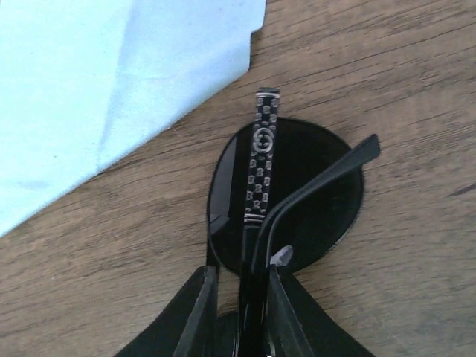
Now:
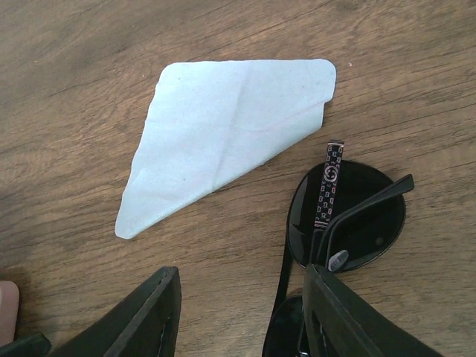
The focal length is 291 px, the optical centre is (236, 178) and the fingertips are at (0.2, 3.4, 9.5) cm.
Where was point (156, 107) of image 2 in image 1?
[3, 46]
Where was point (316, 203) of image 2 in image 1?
[245, 186]
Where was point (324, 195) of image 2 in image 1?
[256, 174]
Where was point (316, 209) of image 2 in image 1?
[245, 195]
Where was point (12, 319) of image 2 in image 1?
out of view
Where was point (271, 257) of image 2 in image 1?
[190, 260]
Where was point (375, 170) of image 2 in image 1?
[324, 130]
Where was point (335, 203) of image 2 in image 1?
[272, 184]
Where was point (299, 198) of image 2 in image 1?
[222, 177]
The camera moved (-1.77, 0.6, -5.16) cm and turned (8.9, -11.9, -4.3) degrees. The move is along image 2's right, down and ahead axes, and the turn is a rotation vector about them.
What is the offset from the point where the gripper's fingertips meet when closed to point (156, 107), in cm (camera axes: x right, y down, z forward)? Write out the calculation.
Same point in image 1: (3, 46)
Lens distortion: small
With the camera's turn undone = (3, 46) rotated by (-8.9, 11.9, 4.3) degrees = (105, 98)
Shift in x = 105 - 156 = -51 px
Pixels from centre = 105 - 236 = -131 px
Depth = (focal length × move right - pixels from centre × move ahead) / shift = (291 × (-1.77) - (-131) × (-5.16)) / (-51) = (-515.07 - 675.96) / (-51) = -1191.03 / (-51) = 23.4 cm
Right of the camera = (x - centre x) × depth / focal length = (156 - 236) × 23.4 / 291 = -6.4 cm
Down from the camera = (y - centre y) × depth / focal length = (107 - 178) × 23.4 / 291 = -5.7 cm
From the fingertips = (right, down, depth) - fingertips = (-6.4, -5.7, 23.4) - (0.2, 3.4, 9.5) = (-6.6, -9.1, 13.9) cm
Between the fingers? no
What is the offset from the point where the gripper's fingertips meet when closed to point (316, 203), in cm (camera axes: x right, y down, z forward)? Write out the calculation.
Same point in image 1: (245, 186)
Lens distortion: small
With the camera's turn undone = (245, 186) rotated by (-8.9, 11.9, 4.3) degrees = (305, 236)
Shift in y = 236 - 203 = 33 px
Pixels from centre = 236 - 178 = 58 px
Depth = (focal length × move down - pixels from centre × move ahead) / shift = (291 × 0.6 - 58 × (-5.16)) / 33 = (174.6 - (-299.28)) / 33 = 473.88 / 33 = 14.4 cm
Right of the camera = (x - centre x) × depth / focal length = (316 - 236) × 14.4 / 291 = 4.0 cm
Down from the camera = (y - centre y) × depth / focal length = (203 - 178) × 14.4 / 291 = 1.2 cm
From the fingertips = (right, down, depth) - fingertips = (4.0, 1.2, 14.4) - (0.2, 3.4, 9.5) = (3.8, -2.2, 4.9) cm
Between the fingers? no
